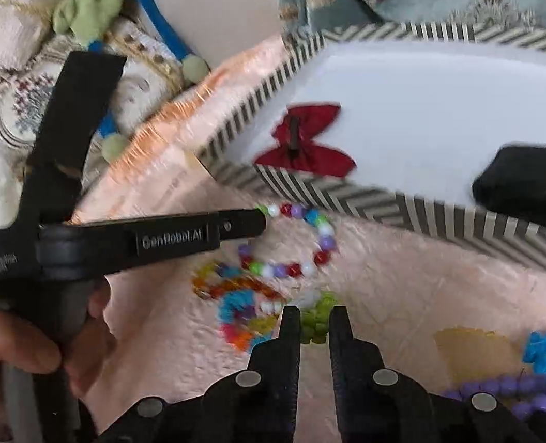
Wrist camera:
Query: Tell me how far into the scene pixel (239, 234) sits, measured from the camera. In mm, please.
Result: 190
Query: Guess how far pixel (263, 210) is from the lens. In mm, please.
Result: 240
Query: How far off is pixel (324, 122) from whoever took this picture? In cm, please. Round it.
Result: 26
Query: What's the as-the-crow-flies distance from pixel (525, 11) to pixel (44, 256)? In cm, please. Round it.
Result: 42
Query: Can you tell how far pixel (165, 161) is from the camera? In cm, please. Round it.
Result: 41
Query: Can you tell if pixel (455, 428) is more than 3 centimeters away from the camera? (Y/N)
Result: Y
